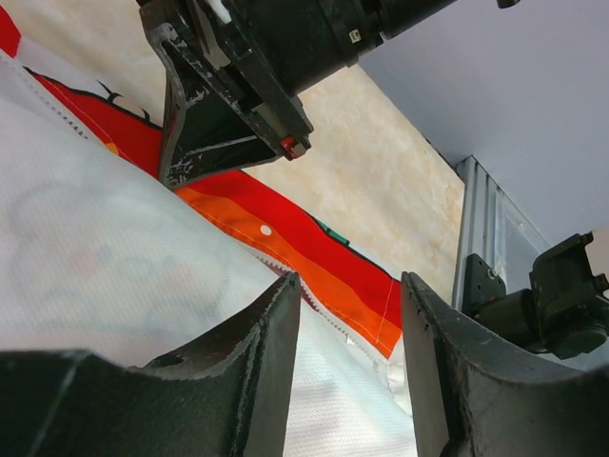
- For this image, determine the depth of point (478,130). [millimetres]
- 612 mm
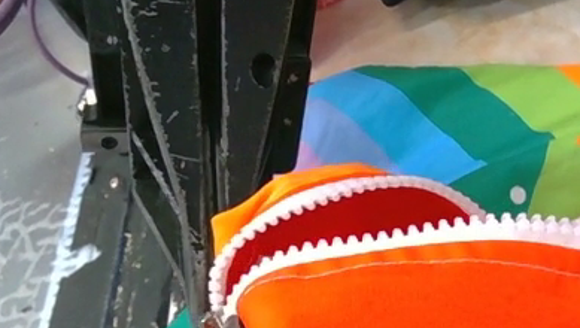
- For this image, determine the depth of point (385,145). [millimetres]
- 393 mm
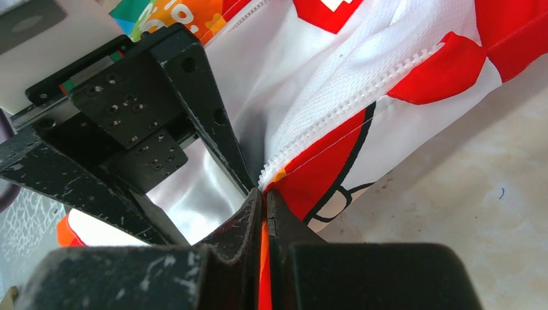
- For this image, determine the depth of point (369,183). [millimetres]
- 151 mm
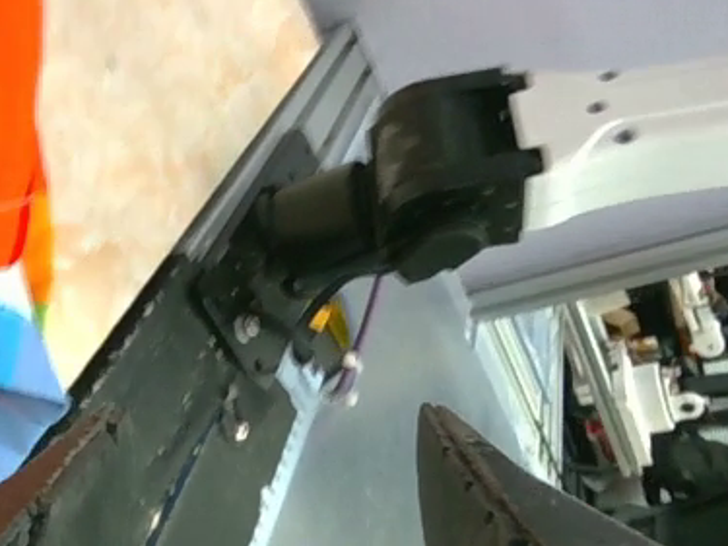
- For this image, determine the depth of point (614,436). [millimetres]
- 1391 mm
